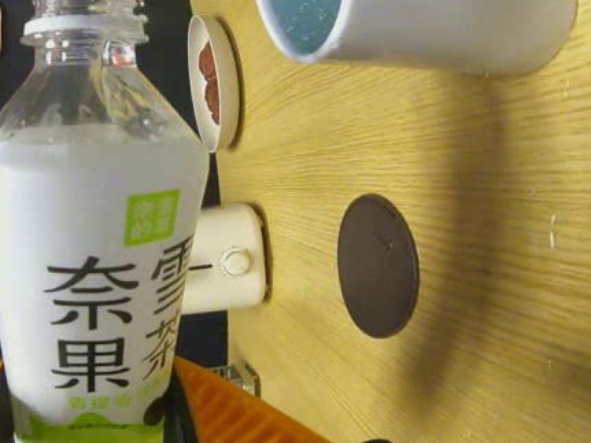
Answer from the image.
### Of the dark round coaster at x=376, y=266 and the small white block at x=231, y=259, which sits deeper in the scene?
the small white block

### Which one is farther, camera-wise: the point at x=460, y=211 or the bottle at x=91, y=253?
the point at x=460, y=211

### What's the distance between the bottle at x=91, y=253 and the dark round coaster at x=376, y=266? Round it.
8 inches

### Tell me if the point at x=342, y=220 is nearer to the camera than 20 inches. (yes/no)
yes

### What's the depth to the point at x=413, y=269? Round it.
8 inches

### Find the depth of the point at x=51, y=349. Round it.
3 inches

